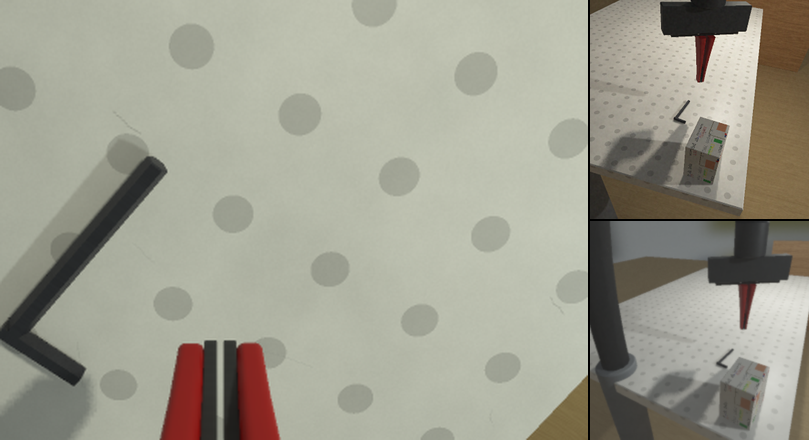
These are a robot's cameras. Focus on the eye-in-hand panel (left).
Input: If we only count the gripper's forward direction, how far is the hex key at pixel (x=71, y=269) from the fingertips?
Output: 68 mm.
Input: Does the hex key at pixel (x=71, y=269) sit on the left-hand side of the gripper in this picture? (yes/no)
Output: Yes.
